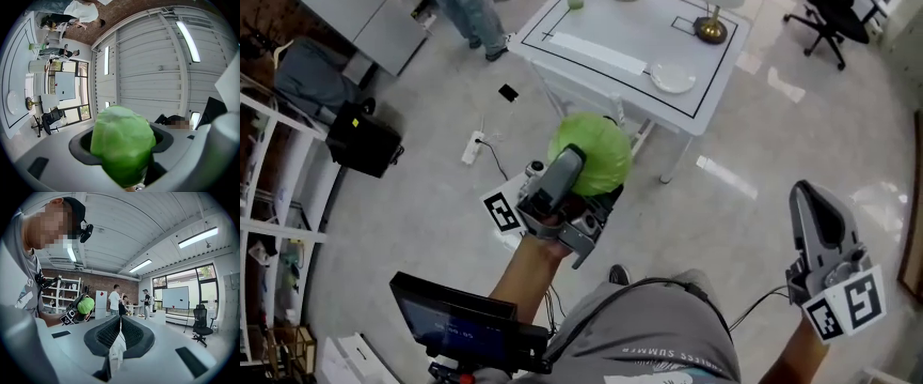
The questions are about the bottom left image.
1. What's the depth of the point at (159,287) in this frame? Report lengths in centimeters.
306.4
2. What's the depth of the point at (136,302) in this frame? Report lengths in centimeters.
416.6
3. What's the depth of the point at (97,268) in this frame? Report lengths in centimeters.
326.7
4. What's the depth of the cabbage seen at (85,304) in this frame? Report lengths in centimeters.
23.6
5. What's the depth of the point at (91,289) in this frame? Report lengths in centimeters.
292.7
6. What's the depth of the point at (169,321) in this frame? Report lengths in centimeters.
204.1
